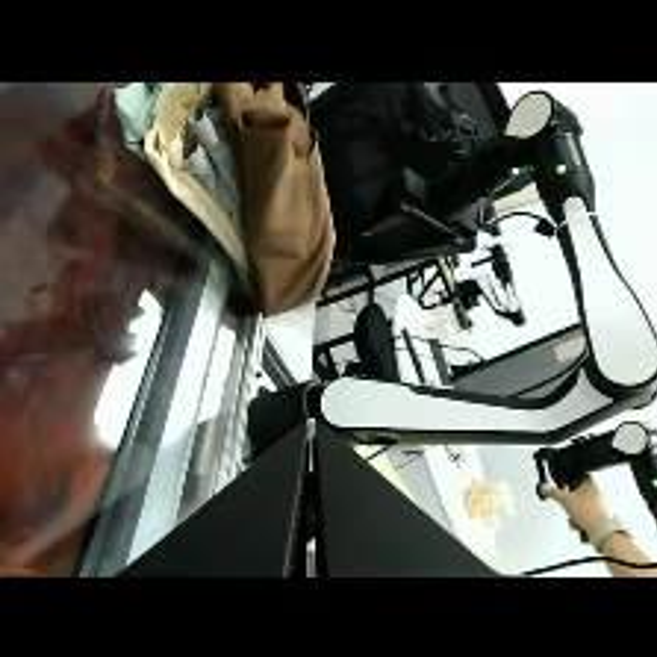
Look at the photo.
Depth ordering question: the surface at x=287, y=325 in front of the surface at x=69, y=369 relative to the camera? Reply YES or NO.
NO
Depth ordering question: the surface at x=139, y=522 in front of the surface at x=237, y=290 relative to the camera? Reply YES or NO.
YES
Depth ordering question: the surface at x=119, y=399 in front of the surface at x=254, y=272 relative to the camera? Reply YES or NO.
YES
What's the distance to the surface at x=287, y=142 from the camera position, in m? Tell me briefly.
It's about 0.779 m away.
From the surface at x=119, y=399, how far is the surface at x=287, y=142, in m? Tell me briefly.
0.344 m
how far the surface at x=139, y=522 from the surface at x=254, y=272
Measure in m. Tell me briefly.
It's about 0.399 m.
